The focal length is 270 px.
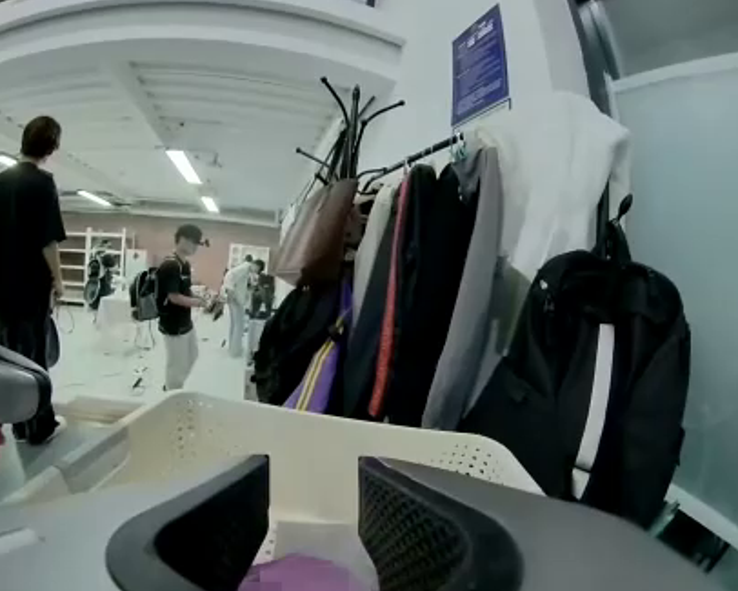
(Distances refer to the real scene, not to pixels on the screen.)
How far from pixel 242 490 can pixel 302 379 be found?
0.79 metres

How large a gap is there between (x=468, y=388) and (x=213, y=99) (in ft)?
9.38

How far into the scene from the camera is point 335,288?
2.398ft

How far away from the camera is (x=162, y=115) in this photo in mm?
2049

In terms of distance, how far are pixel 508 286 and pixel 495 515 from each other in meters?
0.54

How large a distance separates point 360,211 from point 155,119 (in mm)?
2753

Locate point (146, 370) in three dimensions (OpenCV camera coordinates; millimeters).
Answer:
(-2575, 850, 2486)

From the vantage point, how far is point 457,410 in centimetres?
50.8

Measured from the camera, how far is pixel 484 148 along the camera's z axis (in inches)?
23.60

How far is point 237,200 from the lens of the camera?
4.01 metres

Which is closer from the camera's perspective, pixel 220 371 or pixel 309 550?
pixel 309 550

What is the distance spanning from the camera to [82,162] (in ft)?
8.15

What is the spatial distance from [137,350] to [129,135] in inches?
109.17

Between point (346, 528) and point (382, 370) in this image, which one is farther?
point (382, 370)

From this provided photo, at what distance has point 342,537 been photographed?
0.24 m

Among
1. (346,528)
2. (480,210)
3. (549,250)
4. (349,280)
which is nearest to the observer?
(346,528)

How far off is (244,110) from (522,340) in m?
2.91

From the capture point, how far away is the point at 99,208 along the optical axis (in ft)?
10.42

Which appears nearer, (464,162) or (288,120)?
(464,162)

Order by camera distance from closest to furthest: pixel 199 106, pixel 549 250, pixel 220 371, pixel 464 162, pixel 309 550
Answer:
pixel 309 550 < pixel 549 250 < pixel 464 162 < pixel 199 106 < pixel 220 371

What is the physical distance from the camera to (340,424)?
0.858 ft

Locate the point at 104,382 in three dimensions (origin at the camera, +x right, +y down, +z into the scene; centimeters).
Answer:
(-275.3, 89.2, 198.9)

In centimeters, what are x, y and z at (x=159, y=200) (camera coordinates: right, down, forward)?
(-322.8, -159.1, 347.9)
